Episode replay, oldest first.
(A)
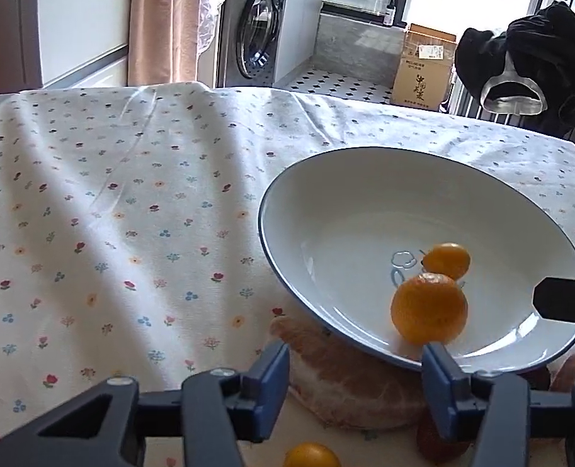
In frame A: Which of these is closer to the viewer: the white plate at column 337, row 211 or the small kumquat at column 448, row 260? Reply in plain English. The small kumquat, it seems.
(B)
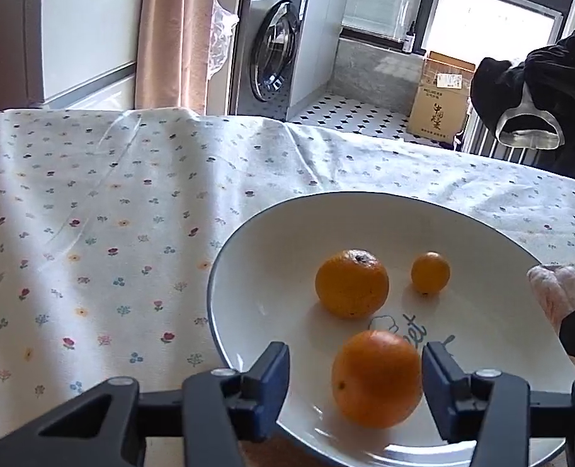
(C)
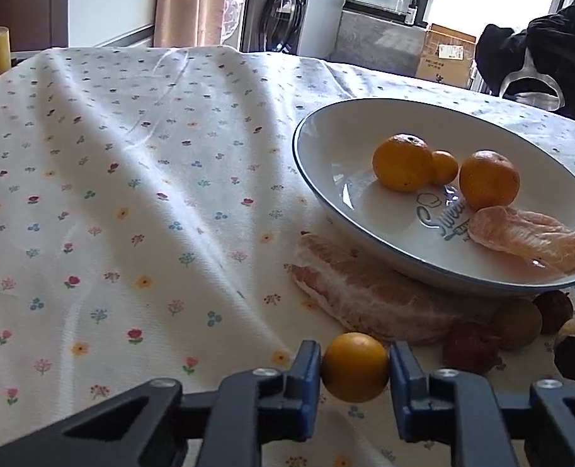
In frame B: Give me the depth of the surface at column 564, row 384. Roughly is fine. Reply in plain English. 0.20 meters, roughly.
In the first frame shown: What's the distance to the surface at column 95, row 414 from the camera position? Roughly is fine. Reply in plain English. Roughly 0.09 meters from the viewpoint.
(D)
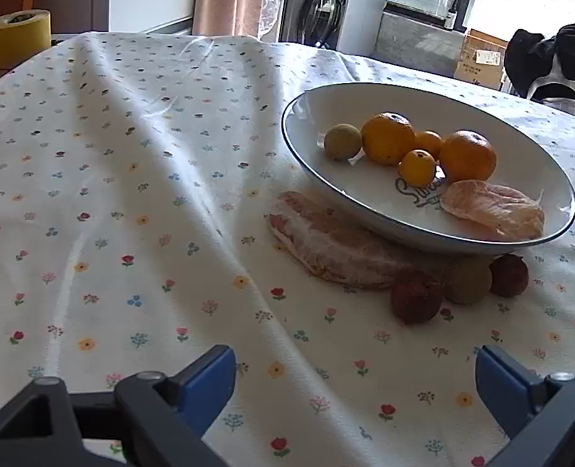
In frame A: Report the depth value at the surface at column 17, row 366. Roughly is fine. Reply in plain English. Somewhere near 0.21 meters.
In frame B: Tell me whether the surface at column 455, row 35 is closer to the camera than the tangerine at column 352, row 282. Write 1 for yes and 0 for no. 0
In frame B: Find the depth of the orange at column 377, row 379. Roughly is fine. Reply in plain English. 0.17 meters from the camera.
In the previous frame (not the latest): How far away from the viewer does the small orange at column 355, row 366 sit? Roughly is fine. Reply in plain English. Somewhere near 0.13 meters.
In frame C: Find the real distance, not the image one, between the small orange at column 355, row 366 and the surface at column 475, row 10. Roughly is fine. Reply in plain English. Straight line: 2.94 meters.
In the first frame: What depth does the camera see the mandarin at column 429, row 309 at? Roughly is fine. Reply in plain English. The mandarin at column 429, row 309 sits about 0.21 meters away.
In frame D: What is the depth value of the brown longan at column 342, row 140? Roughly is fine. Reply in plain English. Roughly 0.32 meters.
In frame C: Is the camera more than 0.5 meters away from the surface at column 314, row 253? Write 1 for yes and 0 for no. 0
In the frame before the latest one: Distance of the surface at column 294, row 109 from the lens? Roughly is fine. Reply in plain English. It's about 0.40 meters away.
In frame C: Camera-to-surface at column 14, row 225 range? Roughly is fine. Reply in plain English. Roughly 0.24 meters.
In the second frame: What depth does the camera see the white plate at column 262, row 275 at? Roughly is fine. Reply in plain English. Roughly 0.26 meters.
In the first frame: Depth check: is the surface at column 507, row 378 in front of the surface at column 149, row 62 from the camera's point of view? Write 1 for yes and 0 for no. 1
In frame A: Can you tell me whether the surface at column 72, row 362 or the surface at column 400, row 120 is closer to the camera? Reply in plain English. The surface at column 72, row 362 is nearer.
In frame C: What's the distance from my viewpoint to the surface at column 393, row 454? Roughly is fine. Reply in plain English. Approximately 0.16 meters.
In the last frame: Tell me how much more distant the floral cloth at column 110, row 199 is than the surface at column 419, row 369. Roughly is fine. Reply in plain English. Close to 0.07 meters.
